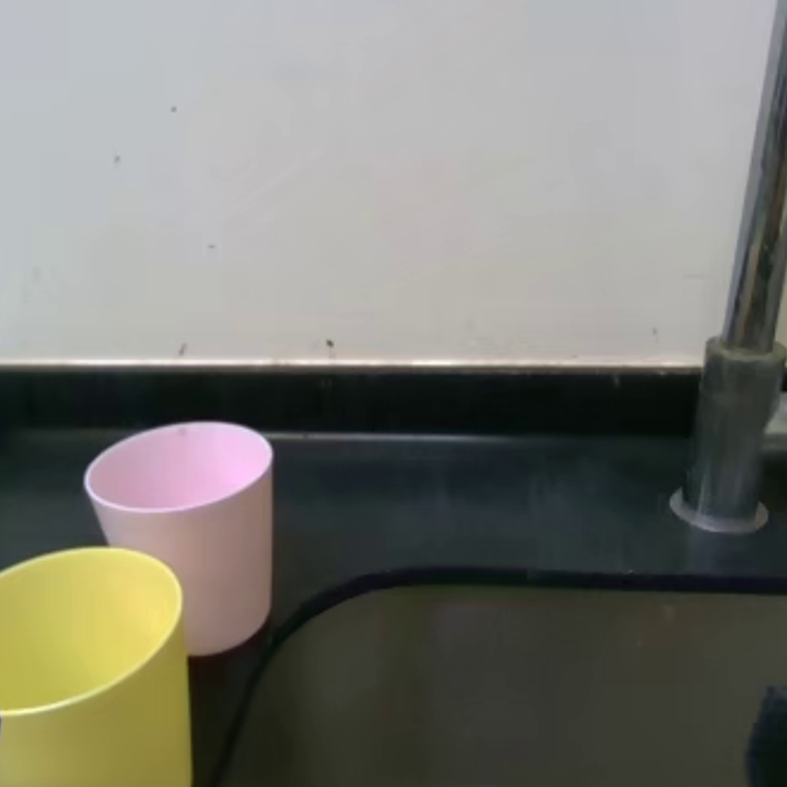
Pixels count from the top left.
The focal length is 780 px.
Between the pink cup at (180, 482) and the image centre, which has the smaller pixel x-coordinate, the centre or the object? The object
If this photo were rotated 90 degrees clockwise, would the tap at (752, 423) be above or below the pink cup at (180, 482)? Below
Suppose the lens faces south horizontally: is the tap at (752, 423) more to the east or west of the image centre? West
